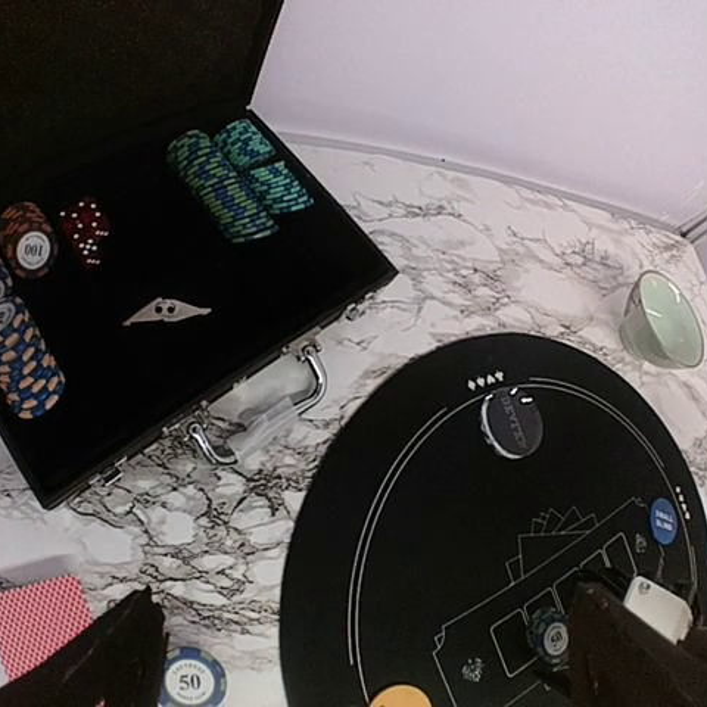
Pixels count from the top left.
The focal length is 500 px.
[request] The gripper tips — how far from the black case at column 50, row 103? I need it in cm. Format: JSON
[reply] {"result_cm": 34.4}
